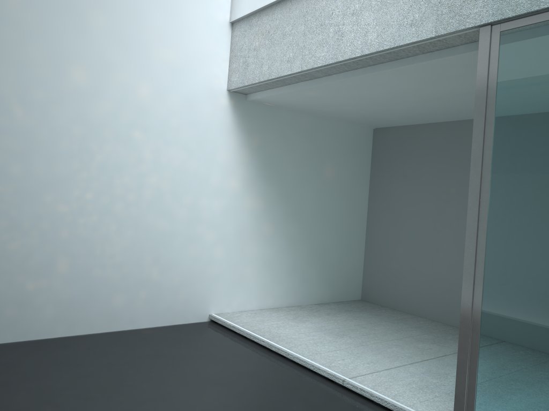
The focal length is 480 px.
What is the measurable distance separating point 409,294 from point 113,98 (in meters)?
3.47

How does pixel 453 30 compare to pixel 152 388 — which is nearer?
pixel 453 30

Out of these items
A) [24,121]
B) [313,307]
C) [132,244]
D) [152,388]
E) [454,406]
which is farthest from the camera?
[313,307]

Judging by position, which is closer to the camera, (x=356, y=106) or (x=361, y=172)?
(x=356, y=106)

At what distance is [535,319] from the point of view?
2111mm

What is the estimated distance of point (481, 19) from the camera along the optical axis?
94.0 inches

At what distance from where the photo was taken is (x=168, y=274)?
4048mm

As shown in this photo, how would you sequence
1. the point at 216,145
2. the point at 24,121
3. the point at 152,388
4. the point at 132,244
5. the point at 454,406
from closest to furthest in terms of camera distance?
the point at 454,406
the point at 152,388
the point at 24,121
the point at 132,244
the point at 216,145

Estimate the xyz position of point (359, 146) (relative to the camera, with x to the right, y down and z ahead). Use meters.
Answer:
(0.97, -0.49, 5.42)

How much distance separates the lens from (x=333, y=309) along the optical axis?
4.89 meters

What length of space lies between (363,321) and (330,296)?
2.57 feet

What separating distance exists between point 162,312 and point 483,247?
2715 millimetres

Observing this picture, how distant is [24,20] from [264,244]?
273 cm

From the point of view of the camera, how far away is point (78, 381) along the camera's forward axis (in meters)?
2.76

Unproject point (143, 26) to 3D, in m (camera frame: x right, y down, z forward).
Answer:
(-1.06, -1.32, 3.86)

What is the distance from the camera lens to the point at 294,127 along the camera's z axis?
4834mm

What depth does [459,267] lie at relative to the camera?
4562 mm

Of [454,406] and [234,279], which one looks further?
[234,279]

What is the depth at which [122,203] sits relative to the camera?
3.79 m

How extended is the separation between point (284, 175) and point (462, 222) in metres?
1.78

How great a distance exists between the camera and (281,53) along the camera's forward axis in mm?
3717

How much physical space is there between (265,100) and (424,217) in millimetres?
2041

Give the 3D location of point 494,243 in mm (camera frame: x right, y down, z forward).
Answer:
(1057, 263, 2282)
